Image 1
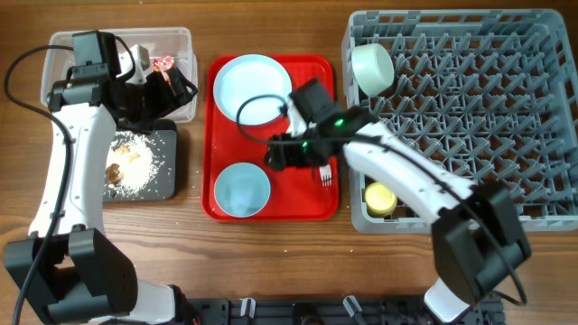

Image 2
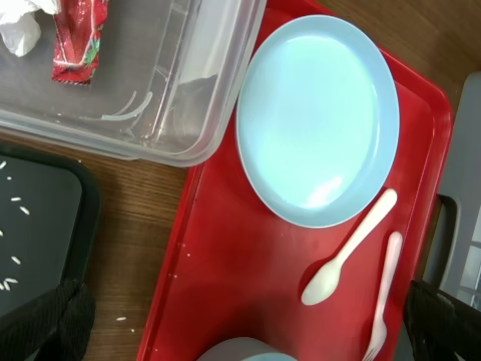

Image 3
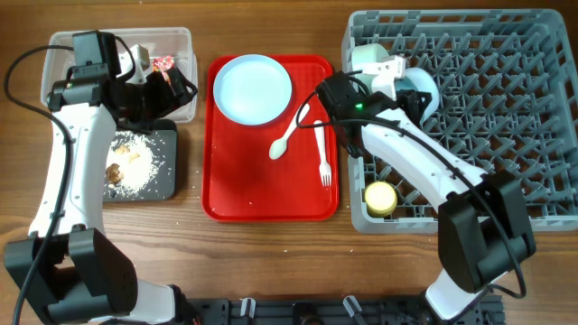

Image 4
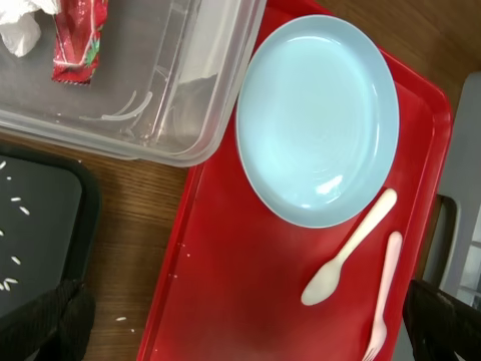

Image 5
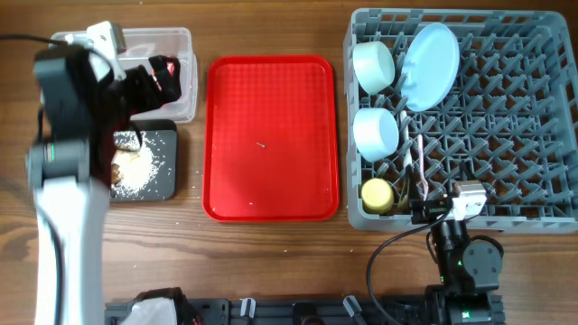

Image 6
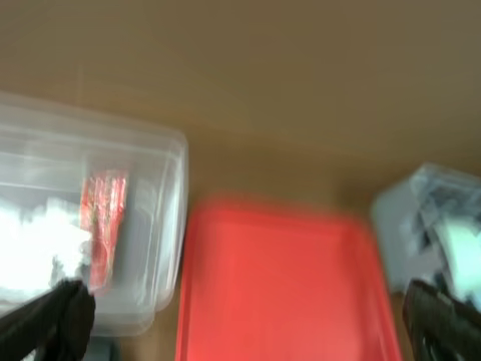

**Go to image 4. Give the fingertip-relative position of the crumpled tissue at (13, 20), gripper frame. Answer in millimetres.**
Go 129 millimeters to the left, 74 millimeters up and 126 millimeters forward.

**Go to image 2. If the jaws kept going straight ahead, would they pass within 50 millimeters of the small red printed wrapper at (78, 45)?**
no

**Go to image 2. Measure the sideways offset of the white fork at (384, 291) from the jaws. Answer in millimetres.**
Roughly 156 millimeters to the right for the white fork at (384, 291).

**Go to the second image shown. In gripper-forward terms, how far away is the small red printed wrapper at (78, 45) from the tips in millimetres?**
Estimated 142 millimeters.

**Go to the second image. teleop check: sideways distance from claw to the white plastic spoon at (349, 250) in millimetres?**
Maybe 104 millimeters to the right.

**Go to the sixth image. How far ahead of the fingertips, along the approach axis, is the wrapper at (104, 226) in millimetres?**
Around 248 millimeters to go.

